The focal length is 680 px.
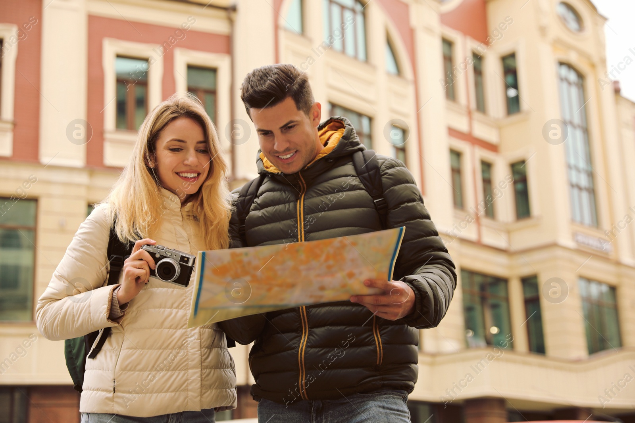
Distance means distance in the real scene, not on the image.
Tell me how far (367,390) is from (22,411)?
994 centimetres

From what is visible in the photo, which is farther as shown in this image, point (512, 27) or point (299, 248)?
point (512, 27)

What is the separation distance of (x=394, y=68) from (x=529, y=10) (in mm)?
6197

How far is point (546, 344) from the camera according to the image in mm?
19312

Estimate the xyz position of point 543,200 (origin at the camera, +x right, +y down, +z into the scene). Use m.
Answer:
(6.88, -0.35, 20.64)

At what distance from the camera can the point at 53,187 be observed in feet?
39.3

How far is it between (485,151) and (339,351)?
1925 centimetres

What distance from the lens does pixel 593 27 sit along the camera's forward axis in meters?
23.3

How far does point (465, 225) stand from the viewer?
19031mm

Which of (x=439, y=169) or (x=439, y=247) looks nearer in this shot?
(x=439, y=247)

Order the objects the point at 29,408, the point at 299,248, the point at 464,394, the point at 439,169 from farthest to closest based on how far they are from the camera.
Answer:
the point at 439,169, the point at 464,394, the point at 29,408, the point at 299,248

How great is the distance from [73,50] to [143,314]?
11.2 meters

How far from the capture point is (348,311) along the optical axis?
99.8 inches

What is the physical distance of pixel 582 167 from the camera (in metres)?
22.2

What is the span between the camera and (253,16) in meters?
14.2

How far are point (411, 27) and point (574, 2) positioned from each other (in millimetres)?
7707

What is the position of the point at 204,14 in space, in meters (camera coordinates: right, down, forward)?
(-2.34, -4.08, 14.02)

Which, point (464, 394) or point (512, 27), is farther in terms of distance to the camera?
point (512, 27)

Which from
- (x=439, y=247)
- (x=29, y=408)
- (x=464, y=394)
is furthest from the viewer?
(x=464, y=394)

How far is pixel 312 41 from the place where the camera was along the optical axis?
1552cm

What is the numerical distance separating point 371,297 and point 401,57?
16881 millimetres

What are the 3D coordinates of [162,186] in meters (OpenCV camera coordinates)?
(-0.66, -0.11, 2.87)

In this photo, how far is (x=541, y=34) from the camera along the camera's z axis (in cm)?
2141
